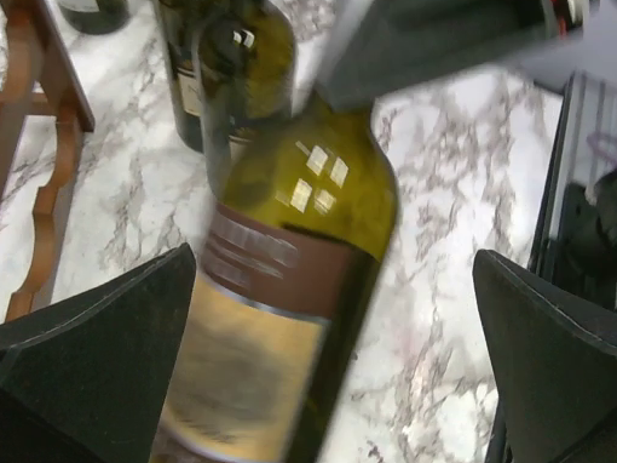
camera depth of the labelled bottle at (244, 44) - 318 mm
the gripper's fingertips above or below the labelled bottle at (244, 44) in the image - Below
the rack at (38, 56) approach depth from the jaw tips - 248 mm
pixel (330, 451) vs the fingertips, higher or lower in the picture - Lower
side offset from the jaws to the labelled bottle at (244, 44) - Left 67 mm
